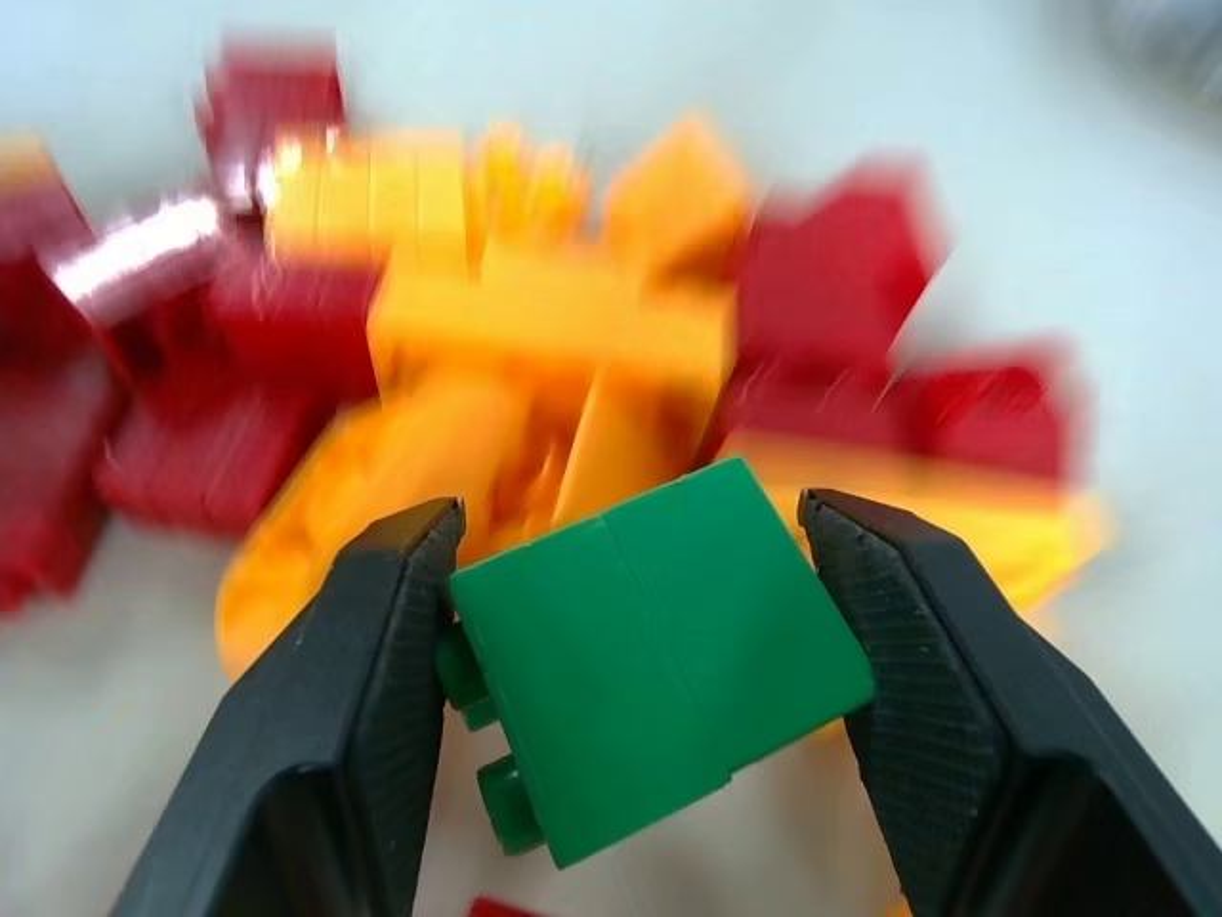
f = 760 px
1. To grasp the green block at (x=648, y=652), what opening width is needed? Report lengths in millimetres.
37 mm.
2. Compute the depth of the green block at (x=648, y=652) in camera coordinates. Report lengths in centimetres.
7.9 cm.
